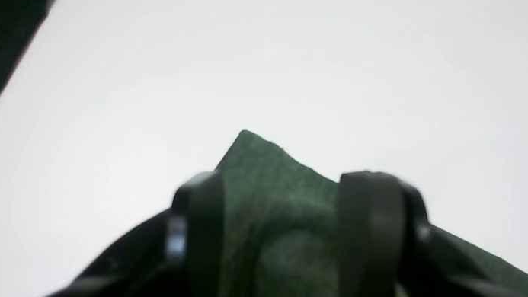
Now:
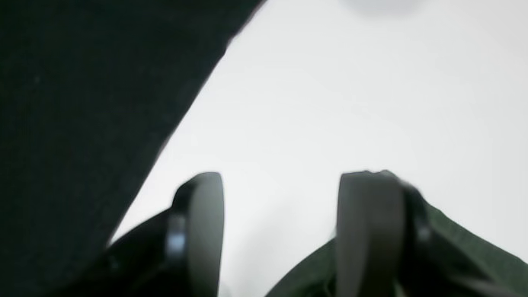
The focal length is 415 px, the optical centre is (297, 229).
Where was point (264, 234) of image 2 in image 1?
[105, 220]
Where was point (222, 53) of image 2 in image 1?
[43, 16]
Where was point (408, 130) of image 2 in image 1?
[270, 82]
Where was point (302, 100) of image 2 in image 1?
[142, 60]
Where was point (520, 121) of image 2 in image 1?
[397, 59]
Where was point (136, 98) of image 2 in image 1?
out of view
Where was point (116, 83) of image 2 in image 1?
out of view
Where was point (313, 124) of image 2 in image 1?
[158, 86]
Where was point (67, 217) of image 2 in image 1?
out of view
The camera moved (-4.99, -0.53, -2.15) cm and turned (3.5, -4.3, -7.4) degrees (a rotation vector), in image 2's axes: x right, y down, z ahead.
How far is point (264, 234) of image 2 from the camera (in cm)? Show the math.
Match in image 1: (105, 220)
Lens distortion: small
Without the rotation = (105, 220) rotated by (-3.5, 4.3, 7.4) degrees = (143, 223)
Shift in x = 143 - 264 = -121 px
Pixels from centre = 143 - 297 = -154 px
Depth = (focal length · move right - pixels from centre · move ahead) / shift = (415 · (-4.99) - (-154) · (-2.15)) / (-121) = (-2070.85 - 331.1) / (-121) = -2401.95 / (-121) = 19.9 cm
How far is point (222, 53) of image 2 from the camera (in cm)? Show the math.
Match in image 1: (43, 16)
Lens distortion: small
Without the rotation = (43, 16) rotated by (-3.5, 4.3, 7.4) degrees = (116, 28)
Shift in x = 116 - 222 = -106 px
Pixels from centre = 116 - 297 = -181 px
Depth = (focal length · move right - pixels from centre · move ahead) / shift = (415 · (-4.99) - (-181) · (-2.15)) / (-106) = (-2070.85 - 389.15) / (-106) = -2460 / (-106) = 23.2 cm
